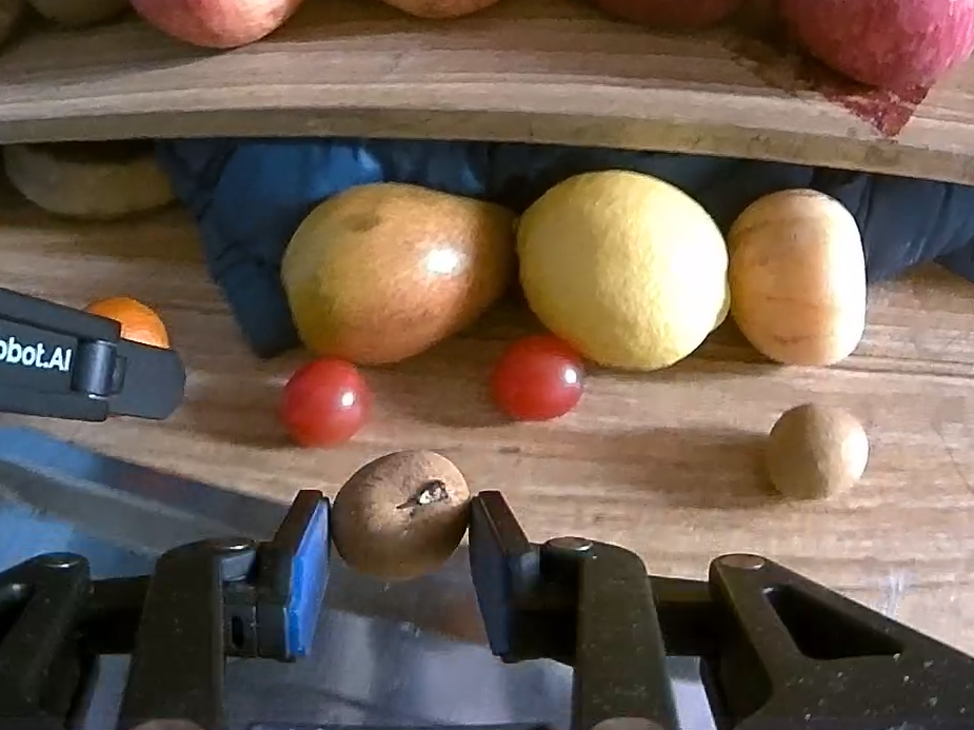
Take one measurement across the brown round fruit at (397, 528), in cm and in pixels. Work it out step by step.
Actual span ≈ 2.3 cm
Endpoints: (390, 579), (410, 450)
Span in pixels = √((410 − 390)² + (579 − 450)²) = 131 px
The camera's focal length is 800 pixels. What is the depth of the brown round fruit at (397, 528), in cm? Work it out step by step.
Depth = focal length × actual span ÷ span in pixels = 800 × 2.3 ÷ 131 = 14.0 cm
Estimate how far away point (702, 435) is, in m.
0.210
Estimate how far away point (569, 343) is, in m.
0.214
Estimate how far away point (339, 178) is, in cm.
23.7
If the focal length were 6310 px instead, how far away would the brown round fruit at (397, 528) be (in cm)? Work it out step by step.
Depth = focal length × actual span ÷ span in pixels = 6310 × 2.3 ÷ 131 = 110.8 cm
